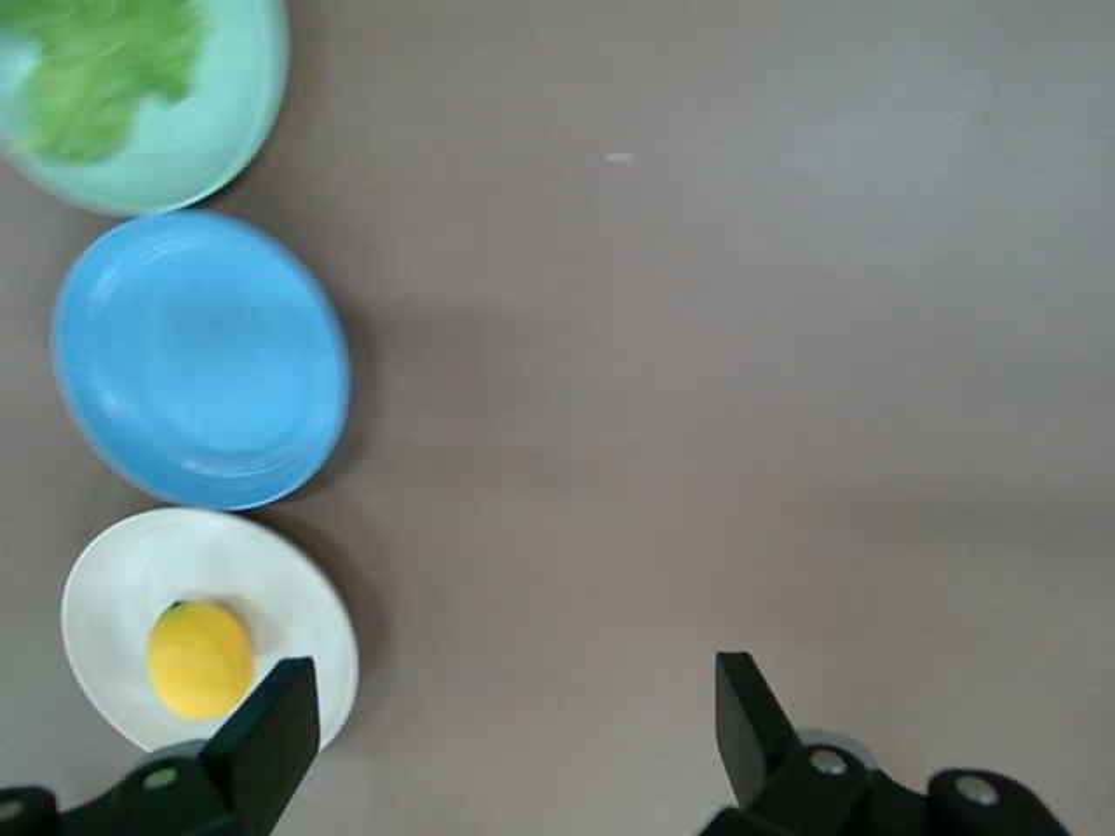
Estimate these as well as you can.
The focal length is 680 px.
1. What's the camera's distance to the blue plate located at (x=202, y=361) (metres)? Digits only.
0.458
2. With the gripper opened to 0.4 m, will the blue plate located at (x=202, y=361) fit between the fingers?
yes
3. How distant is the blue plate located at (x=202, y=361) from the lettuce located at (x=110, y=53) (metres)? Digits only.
0.193
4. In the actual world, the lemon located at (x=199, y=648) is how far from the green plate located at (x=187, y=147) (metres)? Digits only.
0.330
